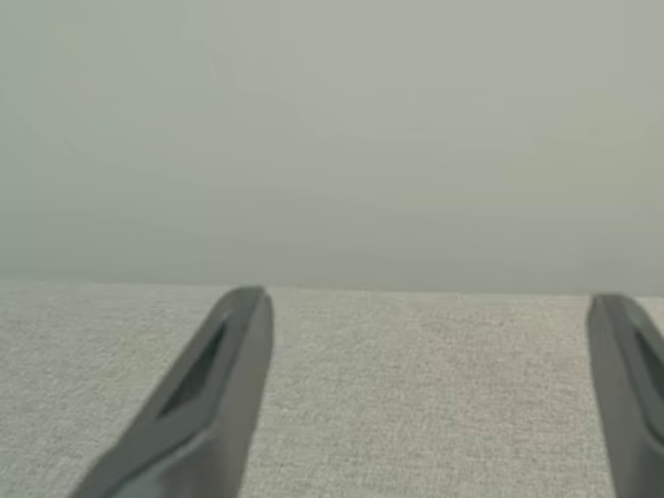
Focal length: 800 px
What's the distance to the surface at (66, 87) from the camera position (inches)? About 29.9 in
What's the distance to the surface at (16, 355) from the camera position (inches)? About 17.9 in
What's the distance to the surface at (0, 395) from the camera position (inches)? About 16.3 in
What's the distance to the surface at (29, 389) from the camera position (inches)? About 16.5 in
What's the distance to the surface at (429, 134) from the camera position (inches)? About 26.0 in
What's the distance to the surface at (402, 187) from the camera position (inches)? About 27.2 in
